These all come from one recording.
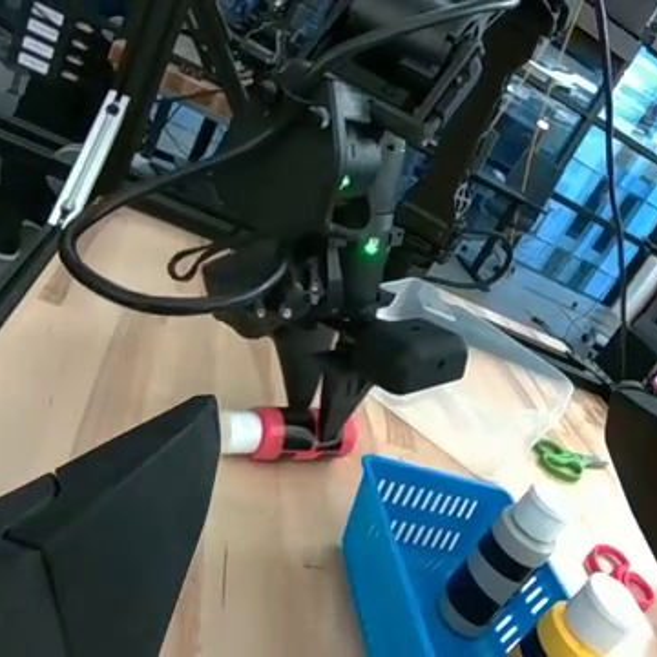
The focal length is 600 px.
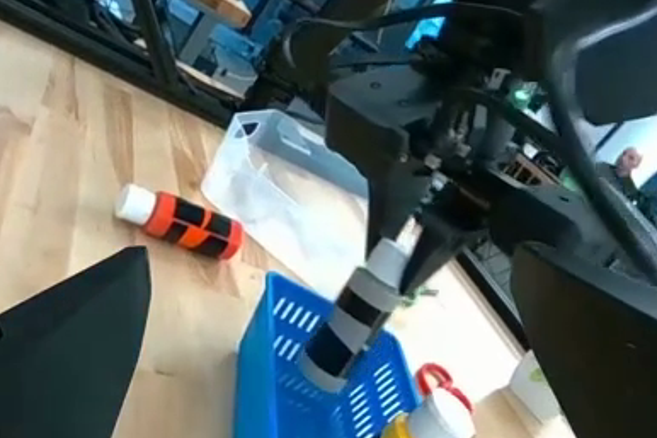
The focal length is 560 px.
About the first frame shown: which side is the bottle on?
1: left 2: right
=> 2
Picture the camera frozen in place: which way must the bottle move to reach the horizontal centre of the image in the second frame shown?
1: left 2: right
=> 2
